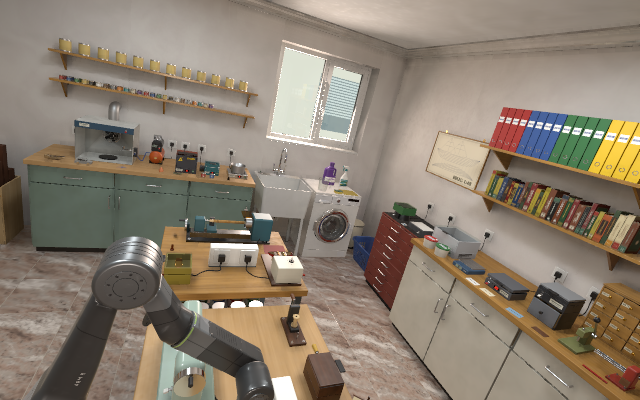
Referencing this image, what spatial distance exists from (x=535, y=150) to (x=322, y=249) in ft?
8.03

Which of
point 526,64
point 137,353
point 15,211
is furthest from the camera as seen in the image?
point 15,211

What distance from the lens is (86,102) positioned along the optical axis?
3.01 metres

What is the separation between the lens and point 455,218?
10.029 feet

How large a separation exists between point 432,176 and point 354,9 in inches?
71.03

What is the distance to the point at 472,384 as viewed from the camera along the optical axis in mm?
2063

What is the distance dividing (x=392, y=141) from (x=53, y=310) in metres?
3.76

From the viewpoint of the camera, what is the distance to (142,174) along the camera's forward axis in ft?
9.30

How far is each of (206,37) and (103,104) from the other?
3.932 feet

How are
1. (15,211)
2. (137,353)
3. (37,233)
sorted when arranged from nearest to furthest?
(137,353) < (37,233) < (15,211)

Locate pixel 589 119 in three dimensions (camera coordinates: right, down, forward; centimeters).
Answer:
(158.9, -47.5, 185.5)

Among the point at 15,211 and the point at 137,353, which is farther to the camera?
the point at 15,211

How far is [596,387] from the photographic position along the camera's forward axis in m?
1.45

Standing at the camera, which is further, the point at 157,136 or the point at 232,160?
the point at 232,160

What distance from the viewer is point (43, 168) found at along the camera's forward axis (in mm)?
2584

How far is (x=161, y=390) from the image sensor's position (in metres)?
1.04

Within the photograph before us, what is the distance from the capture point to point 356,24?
326.4 centimetres

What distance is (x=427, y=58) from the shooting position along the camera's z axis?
11.944ft

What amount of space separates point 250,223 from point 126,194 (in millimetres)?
1559

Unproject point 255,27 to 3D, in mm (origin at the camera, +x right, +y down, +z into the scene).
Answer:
(-671, -1794, 3274)

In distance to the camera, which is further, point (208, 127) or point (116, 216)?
point (208, 127)

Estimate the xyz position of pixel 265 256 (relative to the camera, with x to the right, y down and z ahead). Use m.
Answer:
(-0.333, 0.345, 1.925)

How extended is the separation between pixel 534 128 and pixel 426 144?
1.41 meters
